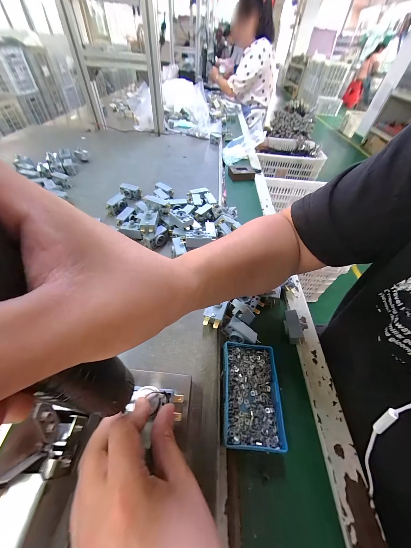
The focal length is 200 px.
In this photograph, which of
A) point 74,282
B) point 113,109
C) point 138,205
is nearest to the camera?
point 74,282

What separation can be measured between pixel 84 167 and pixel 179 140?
15.26 inches

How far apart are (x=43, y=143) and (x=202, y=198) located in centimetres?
69.5

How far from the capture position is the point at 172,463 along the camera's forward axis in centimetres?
14.3

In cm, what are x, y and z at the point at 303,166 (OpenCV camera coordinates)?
(61.7, -67.7, 124.2)

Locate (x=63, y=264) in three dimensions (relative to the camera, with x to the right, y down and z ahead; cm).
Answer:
(-4.5, -0.3, 6.3)

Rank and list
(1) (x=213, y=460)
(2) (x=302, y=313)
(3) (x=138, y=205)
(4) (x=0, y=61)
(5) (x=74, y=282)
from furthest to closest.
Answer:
(4) (x=0, y=61), (3) (x=138, y=205), (2) (x=302, y=313), (1) (x=213, y=460), (5) (x=74, y=282)

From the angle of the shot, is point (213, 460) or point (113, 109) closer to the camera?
point (213, 460)

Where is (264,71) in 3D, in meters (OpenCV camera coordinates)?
(0.412, -1.411, 1.373)

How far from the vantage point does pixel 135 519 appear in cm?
10.2

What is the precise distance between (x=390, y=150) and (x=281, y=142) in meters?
1.544

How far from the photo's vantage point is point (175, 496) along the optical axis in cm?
11.8

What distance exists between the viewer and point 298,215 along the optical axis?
0.234m

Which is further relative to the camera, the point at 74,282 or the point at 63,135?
the point at 63,135

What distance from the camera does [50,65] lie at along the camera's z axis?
5.643ft

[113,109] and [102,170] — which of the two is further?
[113,109]

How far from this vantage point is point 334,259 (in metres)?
0.230

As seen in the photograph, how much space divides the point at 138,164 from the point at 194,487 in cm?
69.4

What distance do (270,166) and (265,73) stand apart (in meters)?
0.739

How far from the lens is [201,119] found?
0.784 m

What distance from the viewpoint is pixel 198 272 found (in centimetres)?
12.4

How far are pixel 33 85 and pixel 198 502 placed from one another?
8.966 ft

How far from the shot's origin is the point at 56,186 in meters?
0.476
